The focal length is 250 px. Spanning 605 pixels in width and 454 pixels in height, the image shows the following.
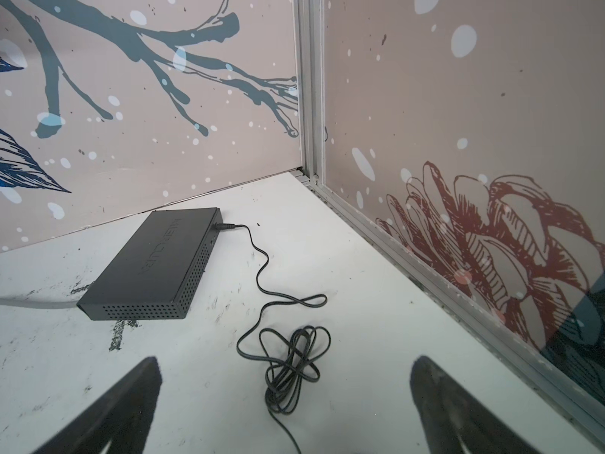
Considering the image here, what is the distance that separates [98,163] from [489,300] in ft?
1.87

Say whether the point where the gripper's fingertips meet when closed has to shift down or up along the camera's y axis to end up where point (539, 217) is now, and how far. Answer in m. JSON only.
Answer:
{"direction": "up", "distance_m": 0.057}

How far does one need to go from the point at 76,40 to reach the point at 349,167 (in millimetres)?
432

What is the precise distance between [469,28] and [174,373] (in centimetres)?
37.4

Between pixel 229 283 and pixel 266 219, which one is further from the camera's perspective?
pixel 266 219

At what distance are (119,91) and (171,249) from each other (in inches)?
10.22

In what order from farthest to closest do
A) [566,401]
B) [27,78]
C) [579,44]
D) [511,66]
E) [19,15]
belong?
[27,78]
[19,15]
[566,401]
[511,66]
[579,44]

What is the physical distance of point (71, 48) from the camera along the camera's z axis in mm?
323

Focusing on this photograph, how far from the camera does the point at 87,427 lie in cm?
6.0

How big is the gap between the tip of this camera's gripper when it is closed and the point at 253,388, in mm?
129

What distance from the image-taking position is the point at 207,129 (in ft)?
1.45

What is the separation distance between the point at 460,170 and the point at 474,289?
0.423ft

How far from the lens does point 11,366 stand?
0.707 ft

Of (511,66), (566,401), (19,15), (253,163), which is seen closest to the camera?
(511,66)

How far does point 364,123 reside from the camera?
1.259 feet

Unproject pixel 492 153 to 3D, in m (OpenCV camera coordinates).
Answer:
(0.172, -0.063, 0.242)

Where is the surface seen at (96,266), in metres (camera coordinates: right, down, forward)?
(-0.268, 0.048, 0.315)

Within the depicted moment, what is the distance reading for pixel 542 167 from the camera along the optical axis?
212 millimetres

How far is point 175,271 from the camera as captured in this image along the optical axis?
0.867ft

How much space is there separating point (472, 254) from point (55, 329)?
0.45m

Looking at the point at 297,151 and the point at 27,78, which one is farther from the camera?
the point at 297,151

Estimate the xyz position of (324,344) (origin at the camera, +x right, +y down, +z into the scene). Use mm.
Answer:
(18, 95, 225)

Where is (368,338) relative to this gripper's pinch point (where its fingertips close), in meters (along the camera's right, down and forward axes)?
(0.064, 0.042, 0.133)

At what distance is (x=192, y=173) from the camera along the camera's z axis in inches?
18.23

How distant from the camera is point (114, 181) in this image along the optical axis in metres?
0.41

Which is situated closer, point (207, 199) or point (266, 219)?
point (266, 219)

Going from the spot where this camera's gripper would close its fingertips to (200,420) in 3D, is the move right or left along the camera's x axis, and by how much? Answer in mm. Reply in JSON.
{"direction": "left", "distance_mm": 68}
